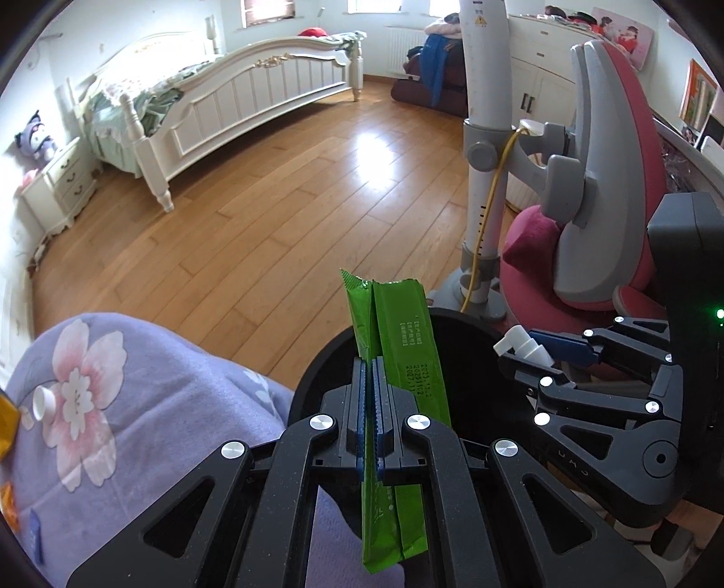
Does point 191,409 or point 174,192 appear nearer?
point 191,409

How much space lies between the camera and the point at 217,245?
3.247ft

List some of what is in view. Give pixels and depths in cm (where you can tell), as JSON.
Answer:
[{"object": "purple flowered cloth", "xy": [136, 407], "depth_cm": 13.6}, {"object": "long green wrapper", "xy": [398, 344], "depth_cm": 14.0}, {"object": "orange wrapper", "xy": [7, 425]}, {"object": "black round bin", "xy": [316, 371], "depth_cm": 26.9}, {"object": "small blue packet", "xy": [34, 529]}, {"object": "white cap", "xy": [43, 401]}]

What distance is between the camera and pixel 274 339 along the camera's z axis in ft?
2.543

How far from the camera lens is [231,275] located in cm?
90.6

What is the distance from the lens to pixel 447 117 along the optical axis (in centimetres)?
185.1

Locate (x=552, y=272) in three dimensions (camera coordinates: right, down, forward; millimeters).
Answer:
(307, -47, 377)

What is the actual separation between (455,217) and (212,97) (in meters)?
1.383

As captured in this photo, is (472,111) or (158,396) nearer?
(158,396)

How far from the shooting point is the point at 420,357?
13.9 centimetres

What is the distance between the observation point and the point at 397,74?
233.1 cm

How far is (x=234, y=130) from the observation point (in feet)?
4.183

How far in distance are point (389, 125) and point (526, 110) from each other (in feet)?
3.331

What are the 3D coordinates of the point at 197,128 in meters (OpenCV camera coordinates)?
(-0.861, -0.905, 1.062)

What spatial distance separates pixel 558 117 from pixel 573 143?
62.58 inches

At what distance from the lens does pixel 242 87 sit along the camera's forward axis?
3.696 feet

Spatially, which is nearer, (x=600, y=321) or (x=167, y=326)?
(x=600, y=321)

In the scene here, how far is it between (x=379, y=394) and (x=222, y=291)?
35.92 inches
